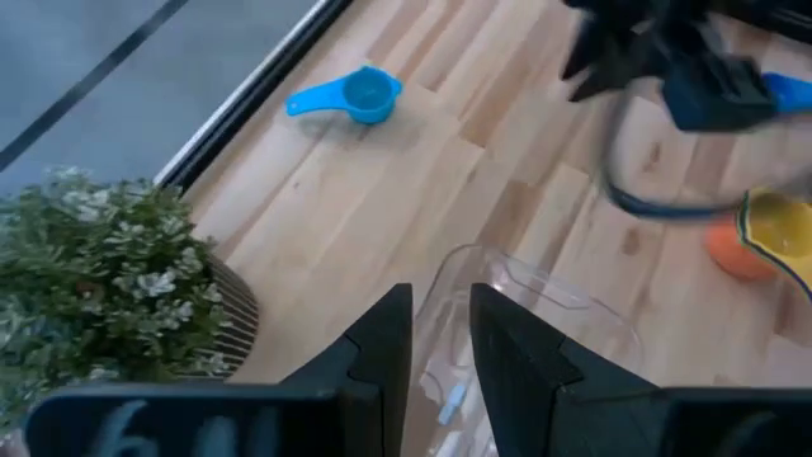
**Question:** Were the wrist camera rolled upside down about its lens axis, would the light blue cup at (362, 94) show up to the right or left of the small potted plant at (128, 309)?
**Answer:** left

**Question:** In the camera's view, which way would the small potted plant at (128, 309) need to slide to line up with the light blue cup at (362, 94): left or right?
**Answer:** right

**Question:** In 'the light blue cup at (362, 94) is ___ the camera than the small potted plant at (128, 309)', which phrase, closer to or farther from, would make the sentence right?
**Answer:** farther from

